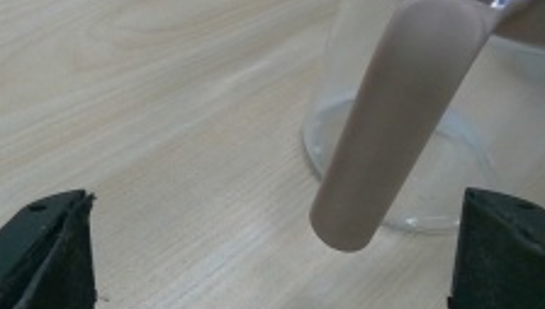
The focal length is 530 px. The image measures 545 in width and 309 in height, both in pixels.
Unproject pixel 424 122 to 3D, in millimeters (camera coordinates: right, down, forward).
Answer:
(32, -6, 114)

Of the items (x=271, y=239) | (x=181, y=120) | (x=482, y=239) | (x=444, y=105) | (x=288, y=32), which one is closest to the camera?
(x=482, y=239)

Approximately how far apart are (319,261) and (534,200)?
0.298 feet

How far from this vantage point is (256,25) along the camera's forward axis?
25.2 centimetres

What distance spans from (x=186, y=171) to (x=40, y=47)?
8.9 centimetres

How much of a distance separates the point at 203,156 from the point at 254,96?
1.60 inches

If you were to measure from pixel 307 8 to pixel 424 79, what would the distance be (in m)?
0.172

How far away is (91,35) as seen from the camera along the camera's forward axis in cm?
22.4

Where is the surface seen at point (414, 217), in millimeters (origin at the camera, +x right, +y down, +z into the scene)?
(46, 21, 176)

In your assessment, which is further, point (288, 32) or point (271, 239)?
point (288, 32)

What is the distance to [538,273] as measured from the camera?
0.078 m

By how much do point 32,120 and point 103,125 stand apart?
0.025 meters

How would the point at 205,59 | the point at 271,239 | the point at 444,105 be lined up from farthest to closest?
the point at 205,59
the point at 271,239
the point at 444,105

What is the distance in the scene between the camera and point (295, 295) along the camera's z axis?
15.6 cm

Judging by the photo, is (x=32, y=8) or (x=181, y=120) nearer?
(x=181, y=120)

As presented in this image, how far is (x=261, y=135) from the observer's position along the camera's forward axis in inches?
7.88

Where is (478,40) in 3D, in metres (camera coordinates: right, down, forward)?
(0.039, -0.022, 0.105)

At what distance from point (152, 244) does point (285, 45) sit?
12.3 centimetres

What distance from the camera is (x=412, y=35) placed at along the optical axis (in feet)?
0.352

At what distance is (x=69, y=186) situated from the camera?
168 millimetres

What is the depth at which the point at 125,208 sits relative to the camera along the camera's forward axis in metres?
0.166

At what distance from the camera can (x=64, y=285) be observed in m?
0.080

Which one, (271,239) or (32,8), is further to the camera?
(32,8)
